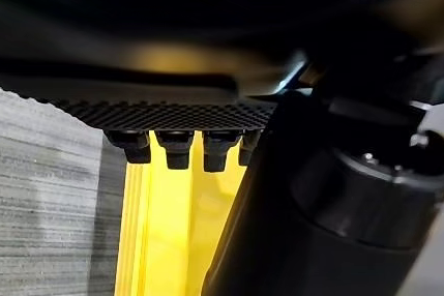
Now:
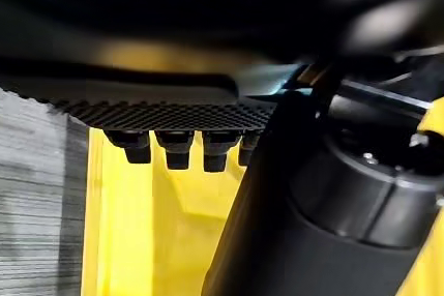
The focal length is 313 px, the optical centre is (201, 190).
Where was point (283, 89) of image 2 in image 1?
on the gripper
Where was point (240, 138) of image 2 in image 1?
on the gripper
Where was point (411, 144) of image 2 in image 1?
on the gripper
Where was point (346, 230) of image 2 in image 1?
on the gripper
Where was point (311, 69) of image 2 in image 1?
on the gripper
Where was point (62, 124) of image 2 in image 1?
hidden
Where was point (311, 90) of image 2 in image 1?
on the gripper
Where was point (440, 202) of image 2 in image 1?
on the gripper
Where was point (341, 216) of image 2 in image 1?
on the gripper
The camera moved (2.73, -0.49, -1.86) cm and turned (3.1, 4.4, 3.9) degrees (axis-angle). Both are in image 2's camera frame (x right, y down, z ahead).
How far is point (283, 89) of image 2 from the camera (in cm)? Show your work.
Same point in image 1: it moves with the camera, so can't triangulate
Depth ~ 6.3 cm
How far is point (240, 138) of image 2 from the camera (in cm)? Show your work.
Same point in image 1: it moves with the camera, so can't triangulate
Depth ~ 15.3 cm
